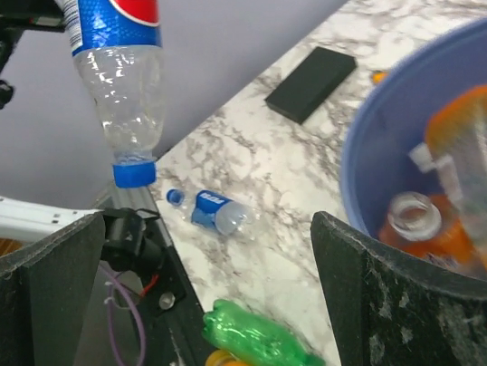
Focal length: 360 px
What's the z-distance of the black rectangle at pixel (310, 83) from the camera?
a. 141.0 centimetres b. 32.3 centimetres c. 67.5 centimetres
c
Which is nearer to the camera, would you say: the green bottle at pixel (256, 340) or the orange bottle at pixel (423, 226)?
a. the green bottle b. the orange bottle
b
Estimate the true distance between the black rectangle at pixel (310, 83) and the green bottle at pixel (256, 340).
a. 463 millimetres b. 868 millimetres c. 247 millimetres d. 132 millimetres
a
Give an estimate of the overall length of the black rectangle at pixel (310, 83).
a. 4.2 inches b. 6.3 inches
b
